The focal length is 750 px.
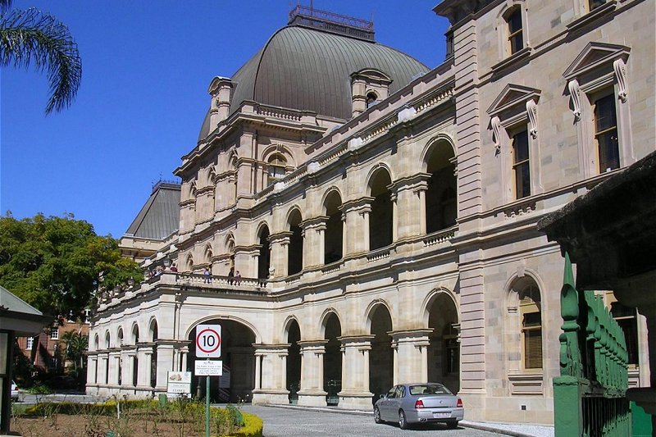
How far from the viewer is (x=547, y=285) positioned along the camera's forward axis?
21328 millimetres

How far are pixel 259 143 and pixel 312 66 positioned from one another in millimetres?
7372

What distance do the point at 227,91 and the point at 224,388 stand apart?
65.6ft

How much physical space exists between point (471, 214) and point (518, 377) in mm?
5473

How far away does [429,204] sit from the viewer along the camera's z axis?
34000 mm

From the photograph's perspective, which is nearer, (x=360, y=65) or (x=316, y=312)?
(x=316, y=312)

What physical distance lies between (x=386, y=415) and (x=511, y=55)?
11946 mm

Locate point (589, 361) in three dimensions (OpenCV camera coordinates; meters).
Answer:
(1.53, 0.84, 4.39)

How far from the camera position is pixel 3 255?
2024 inches

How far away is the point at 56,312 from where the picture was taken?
51.2 m

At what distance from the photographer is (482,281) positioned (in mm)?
23906

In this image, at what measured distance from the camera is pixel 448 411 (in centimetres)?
2164

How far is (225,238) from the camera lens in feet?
156

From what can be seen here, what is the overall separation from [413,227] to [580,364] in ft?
84.5

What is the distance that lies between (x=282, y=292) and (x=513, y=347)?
66.5ft

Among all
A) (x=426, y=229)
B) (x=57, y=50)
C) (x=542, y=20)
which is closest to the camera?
(x=57, y=50)

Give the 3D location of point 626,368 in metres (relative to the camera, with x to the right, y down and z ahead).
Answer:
(2.35, 1.19, 5.95)

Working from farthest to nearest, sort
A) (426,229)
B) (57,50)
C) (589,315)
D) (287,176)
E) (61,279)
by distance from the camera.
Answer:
(61,279)
(287,176)
(426,229)
(57,50)
(589,315)

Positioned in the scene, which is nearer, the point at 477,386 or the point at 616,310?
the point at 616,310

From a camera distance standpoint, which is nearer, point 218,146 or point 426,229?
point 426,229

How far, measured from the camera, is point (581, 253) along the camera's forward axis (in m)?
4.07

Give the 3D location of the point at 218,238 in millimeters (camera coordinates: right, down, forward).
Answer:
(-7027, 1263, 48344)

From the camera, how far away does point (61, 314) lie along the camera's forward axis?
52469mm
